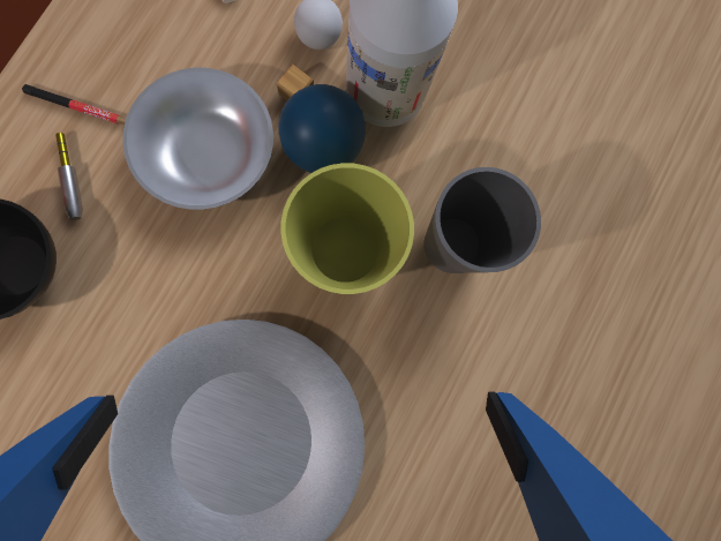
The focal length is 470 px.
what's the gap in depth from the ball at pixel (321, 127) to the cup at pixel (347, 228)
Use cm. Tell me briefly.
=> Roughly 5 centimetres.
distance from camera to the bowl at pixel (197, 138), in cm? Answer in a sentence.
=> That's 39 centimetres.
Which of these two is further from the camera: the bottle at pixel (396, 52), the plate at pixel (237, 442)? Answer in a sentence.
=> The plate is more distant.
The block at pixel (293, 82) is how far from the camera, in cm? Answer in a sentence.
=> It's about 38 centimetres away.
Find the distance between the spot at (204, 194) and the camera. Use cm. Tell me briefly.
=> 38 centimetres.
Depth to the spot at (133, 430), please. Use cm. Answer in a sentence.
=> The depth is 35 centimetres.
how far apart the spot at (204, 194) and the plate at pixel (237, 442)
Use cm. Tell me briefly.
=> Close to 20 centimetres.
